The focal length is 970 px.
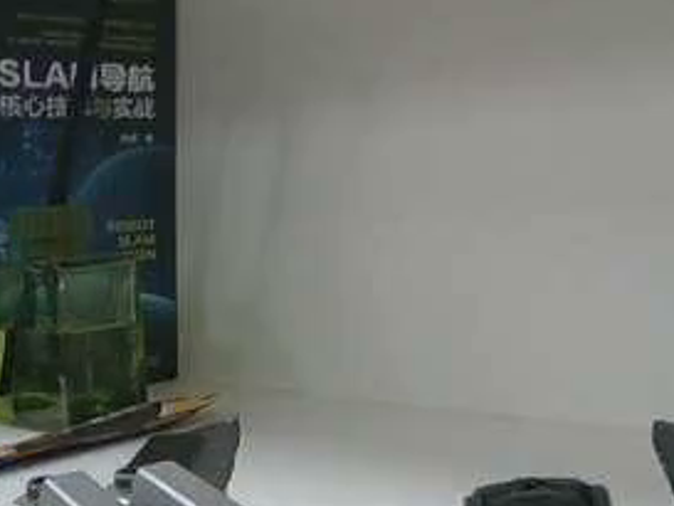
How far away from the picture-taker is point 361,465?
0.408m

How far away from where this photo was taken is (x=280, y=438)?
46.1 cm

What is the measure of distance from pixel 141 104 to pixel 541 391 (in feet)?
0.996

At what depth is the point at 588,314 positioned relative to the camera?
0.434 metres

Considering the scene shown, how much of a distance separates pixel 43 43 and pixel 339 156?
0.184m

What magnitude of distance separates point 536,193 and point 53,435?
0.252 m

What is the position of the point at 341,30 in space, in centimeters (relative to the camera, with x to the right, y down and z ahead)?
(0.3, -12.0, 51.9)

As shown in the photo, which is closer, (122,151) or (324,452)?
(324,452)

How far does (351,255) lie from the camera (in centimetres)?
52.8

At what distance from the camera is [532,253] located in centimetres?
45.2

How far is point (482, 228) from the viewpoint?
469 millimetres

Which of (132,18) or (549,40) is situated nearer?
(549,40)

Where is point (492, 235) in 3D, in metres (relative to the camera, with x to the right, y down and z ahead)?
(0.076, -0.009, 0.466)

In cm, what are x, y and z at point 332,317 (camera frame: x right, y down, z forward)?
(-0.2, 3.5, 54.2)

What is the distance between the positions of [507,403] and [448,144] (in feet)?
0.430

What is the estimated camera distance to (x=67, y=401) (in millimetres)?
490

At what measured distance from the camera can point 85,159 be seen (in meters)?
0.581

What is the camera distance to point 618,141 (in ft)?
1.367

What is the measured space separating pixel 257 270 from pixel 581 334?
8.43 inches

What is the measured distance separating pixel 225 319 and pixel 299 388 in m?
0.071
